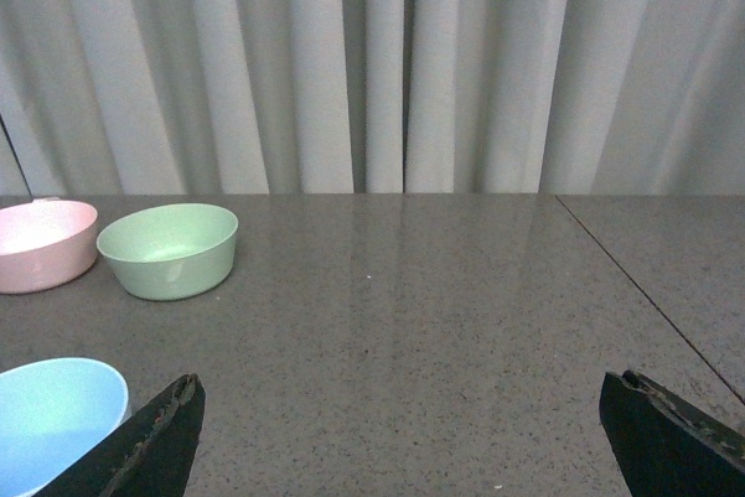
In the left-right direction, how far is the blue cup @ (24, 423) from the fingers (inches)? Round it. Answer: 6 to the left
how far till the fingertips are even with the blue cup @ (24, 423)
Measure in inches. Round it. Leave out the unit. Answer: 3
